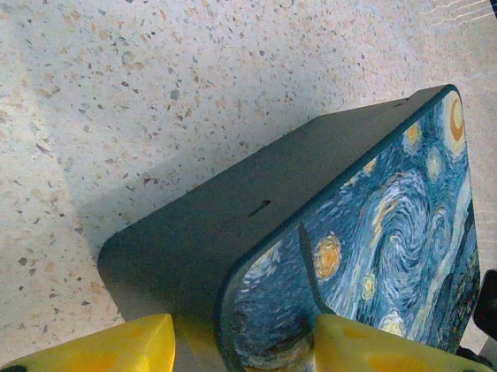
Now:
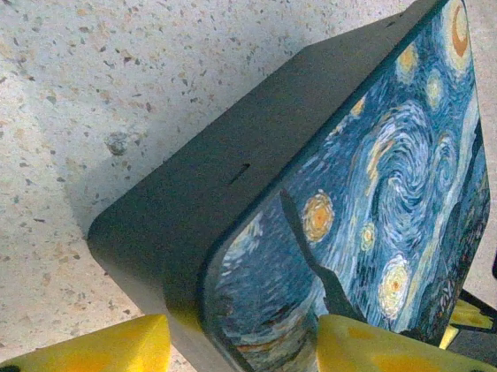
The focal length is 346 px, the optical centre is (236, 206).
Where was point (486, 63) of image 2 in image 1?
[473, 118]
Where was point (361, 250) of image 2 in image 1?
moved
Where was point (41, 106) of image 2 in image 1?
[69, 238]
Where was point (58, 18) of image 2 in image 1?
[87, 155]
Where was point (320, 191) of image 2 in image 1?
moved
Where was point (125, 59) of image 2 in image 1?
[145, 181]
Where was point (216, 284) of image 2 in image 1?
moved
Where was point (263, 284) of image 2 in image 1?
moved
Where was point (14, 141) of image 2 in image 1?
[45, 275]
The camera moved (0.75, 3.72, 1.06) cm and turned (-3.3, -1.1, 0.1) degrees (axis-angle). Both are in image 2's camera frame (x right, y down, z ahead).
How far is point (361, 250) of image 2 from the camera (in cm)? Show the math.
Same point in image 1: it moved, so can't triangulate
Depth ~ 10.4 cm
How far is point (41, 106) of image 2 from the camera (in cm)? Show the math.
Same point in image 1: (69, 238)
Lens distortion: small
With the camera's turn undone = (69, 238) rotated by (3.3, 1.1, -0.1) degrees = (78, 218)
Disparity in y = 218 - 106 = 112 px
Pixels from centre = 218 - 206 = 12 px
Depth = (focal length * move down - pixels from centre * move ahead) / disparity = (346 * 3.72 - 12 * 1.06) / 112 = (1287.12 - 12.72) / 112 = 1274.4 / 112 = 11.4 cm
